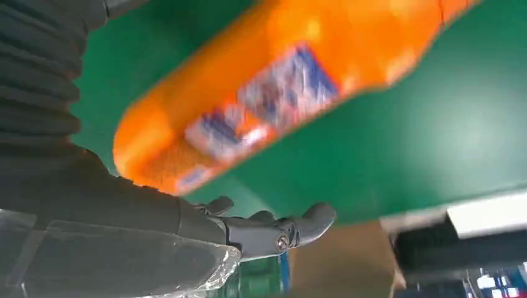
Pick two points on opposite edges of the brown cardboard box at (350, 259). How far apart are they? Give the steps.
Actual span ≈ 22.4 cm
Opposite edges: (290, 259), (394, 259)
Span in pixels = 394 - 290 = 104 px
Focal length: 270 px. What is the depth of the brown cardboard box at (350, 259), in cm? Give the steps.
Distance = focal length · actual span / span in pixels = 270 · 22.4 / 104 = 58.2 cm
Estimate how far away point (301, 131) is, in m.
0.310
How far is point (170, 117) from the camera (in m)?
0.189
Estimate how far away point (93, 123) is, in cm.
26.2
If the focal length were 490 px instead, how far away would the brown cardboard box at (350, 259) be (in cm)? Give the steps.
Distance = focal length · actual span / span in pixels = 490 · 22.4 / 104 = 105.5 cm
